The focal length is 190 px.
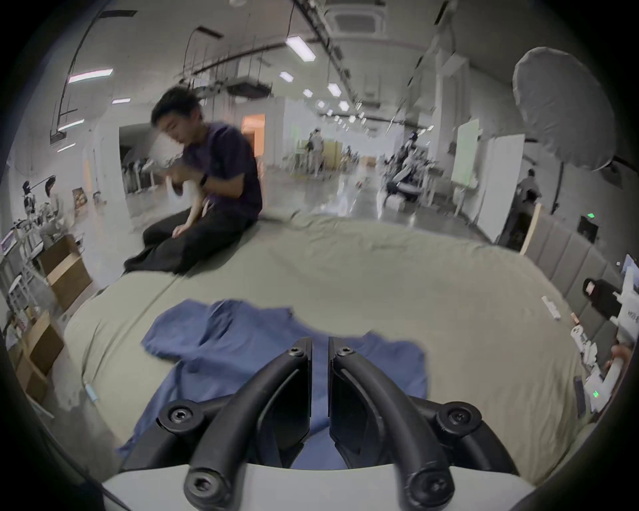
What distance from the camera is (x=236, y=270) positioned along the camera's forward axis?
51.5 cm

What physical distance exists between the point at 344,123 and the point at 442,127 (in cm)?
324.9

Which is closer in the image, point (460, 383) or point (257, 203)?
point (460, 383)

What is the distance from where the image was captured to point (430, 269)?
58.8 centimetres

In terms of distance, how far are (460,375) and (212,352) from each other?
0.48m

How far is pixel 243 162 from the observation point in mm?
658

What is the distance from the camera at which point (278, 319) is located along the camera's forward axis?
1.207 feet

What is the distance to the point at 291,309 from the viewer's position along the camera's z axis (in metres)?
0.41

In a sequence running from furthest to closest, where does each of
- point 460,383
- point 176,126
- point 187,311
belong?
point 176,126
point 187,311
point 460,383

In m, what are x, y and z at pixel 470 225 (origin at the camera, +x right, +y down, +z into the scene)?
(2.872, -0.585, 2.856)

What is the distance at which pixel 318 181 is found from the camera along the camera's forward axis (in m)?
4.83

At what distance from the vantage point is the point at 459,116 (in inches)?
139.52

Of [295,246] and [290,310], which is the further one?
[295,246]

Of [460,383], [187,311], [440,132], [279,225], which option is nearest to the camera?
[460,383]

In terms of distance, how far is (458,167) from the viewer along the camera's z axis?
3.16 metres

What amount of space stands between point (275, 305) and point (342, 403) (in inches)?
14.27

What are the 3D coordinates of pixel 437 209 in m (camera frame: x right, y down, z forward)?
(2.563, -1.026, 3.530)

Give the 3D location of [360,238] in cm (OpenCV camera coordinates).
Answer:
(16.7, -7.1, 75.6)

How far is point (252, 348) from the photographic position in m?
0.31

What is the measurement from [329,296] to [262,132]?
740.3 cm

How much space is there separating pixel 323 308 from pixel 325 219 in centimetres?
58.3

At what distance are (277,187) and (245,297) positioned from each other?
13.269 feet
